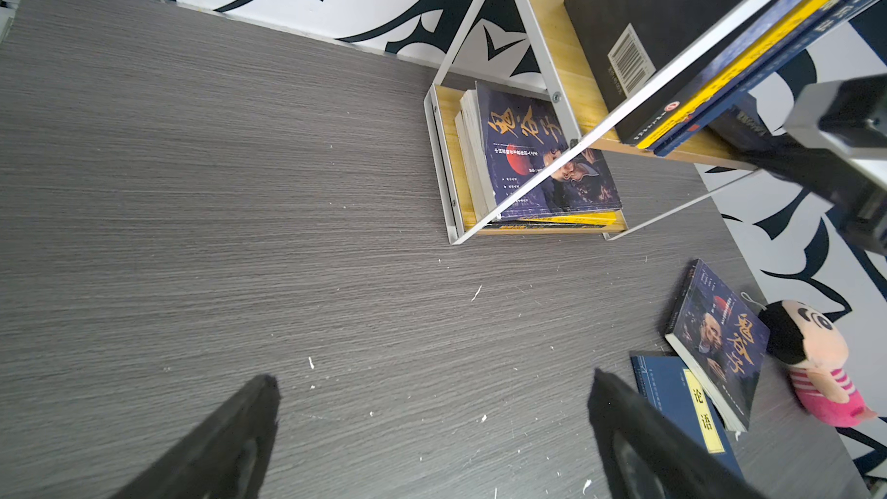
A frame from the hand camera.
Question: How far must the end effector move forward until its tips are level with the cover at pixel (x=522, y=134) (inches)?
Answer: Approximately 12.9 in

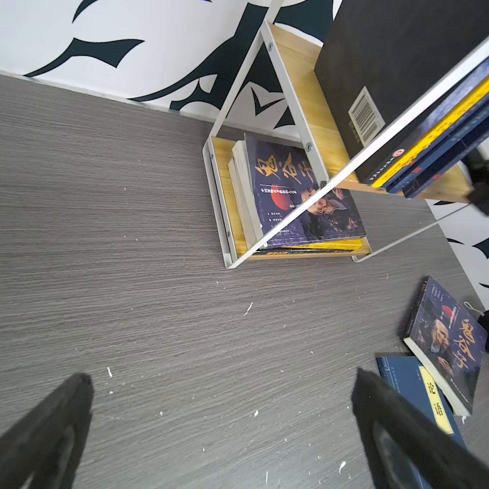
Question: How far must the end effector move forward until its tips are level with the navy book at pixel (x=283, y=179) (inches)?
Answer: Approximately 12.7 in

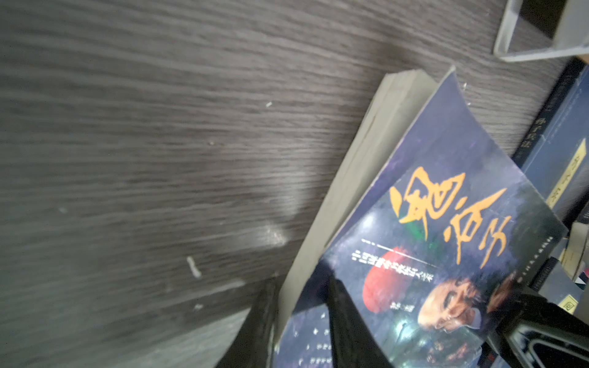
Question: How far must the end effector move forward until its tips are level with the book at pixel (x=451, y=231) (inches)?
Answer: Approximately 0.8 in

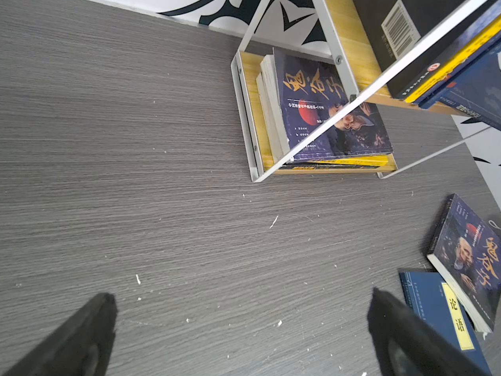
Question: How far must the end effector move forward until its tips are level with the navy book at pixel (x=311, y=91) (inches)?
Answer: Approximately 12.7 in

